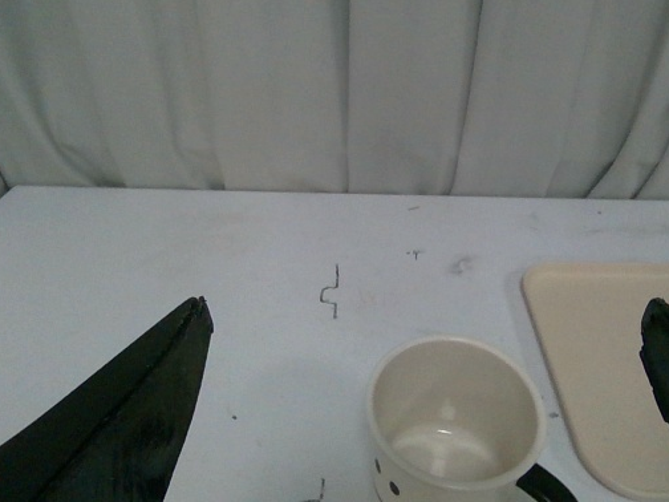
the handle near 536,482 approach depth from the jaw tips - 3.3 inches
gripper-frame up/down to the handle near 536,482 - 7.8 inches down
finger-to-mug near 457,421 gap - 11.4 inches
